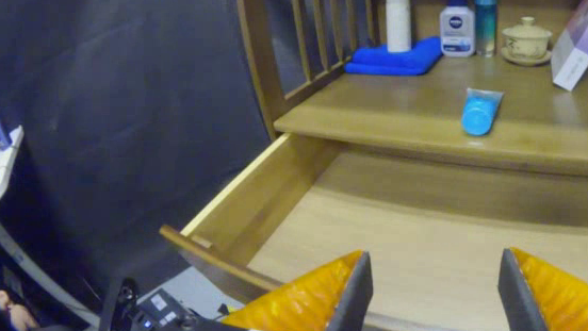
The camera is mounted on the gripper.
Which has the larger depth value, the spot at [430, 235] or the spot at [205, 182]?
a. the spot at [205, 182]
b. the spot at [430, 235]
a. the spot at [205, 182]
Can you measure the spot at [430, 235] to the spot at [262, 102]?
a. 193 millimetres
b. 271 millimetres
b. 271 millimetres
Estimate depth: the spot at [565, 212].
a. 312 millimetres
b. 651 millimetres
c. 451 millimetres
d. 941 millimetres
a. 312 millimetres
What distance is the spot at [475, 115] from the camera at?
a. 100 millimetres
b. 172 millimetres
c. 296 millimetres
c. 296 millimetres
Work out how far the spot at [251, 111] is from the camera's viewpoint.
a. 1282 millimetres
b. 761 millimetres
a. 1282 millimetres
What's the straight distance from the spot at [475, 115] over to the spot at [205, 182]?
a. 159 millimetres
b. 598 millimetres
c. 1157 millimetres
d. 309 millimetres
c. 1157 millimetres
Does the spot at [507, 26] fall at a range of less than 300 millimetres from the camera?
a. No
b. Yes
a. No
what is distance between the spot at [507, 26] and the spot at [251, 111]
a. 1785 millimetres
b. 3268 millimetres
c. 975 millimetres
c. 975 millimetres
